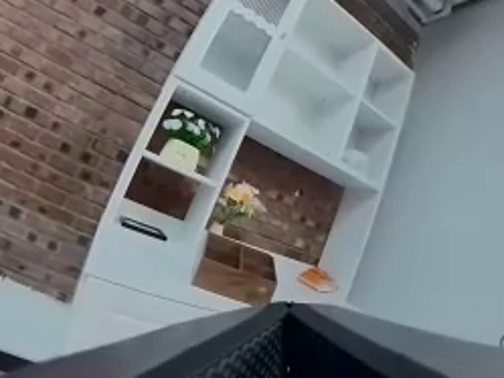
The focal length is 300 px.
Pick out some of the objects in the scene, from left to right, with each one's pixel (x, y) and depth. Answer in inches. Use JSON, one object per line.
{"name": "white drawer box", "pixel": [104, 312], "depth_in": 19.4}
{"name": "white flower pot", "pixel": [179, 154], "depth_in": 37.5}
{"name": "orange object", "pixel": [314, 277], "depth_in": 51.1}

